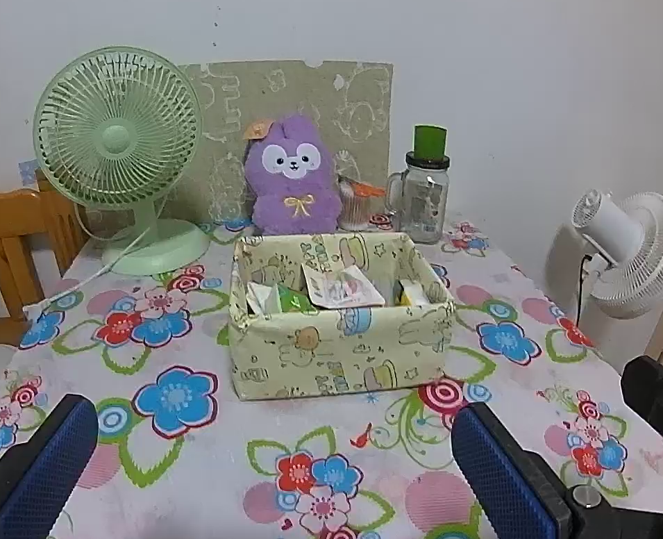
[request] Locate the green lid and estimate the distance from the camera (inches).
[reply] 430,142, 25.2 inches
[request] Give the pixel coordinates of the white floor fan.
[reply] 622,257
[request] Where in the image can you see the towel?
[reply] not in this picture
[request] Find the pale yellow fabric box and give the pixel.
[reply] 337,319
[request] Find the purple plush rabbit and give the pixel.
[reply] 292,184
